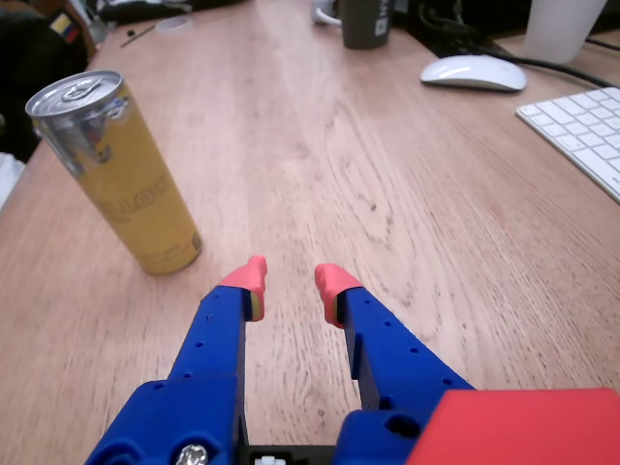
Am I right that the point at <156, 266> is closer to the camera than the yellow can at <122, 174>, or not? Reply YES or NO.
NO.
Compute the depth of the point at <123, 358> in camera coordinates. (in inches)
9.0in.
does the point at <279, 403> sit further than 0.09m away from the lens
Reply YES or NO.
YES.
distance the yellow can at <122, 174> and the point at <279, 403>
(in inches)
6.5in.
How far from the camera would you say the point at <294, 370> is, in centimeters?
20.6cm.
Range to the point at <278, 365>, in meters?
0.210m.
